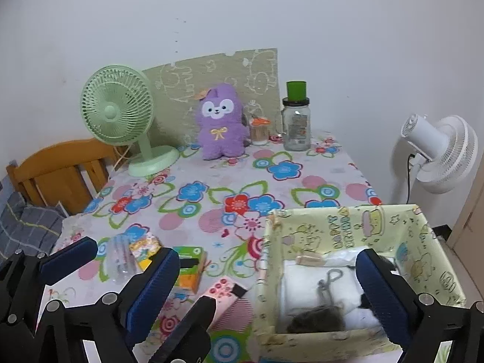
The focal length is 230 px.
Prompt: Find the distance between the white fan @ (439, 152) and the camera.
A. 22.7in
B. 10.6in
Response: A

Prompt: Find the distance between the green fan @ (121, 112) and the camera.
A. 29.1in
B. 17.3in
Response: B

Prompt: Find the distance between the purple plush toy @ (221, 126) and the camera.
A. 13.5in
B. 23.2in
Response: B

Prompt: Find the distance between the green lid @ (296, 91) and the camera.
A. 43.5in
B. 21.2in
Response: B

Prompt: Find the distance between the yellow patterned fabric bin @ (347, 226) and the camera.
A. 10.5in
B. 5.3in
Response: A

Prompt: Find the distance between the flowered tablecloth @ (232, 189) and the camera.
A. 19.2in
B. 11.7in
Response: A

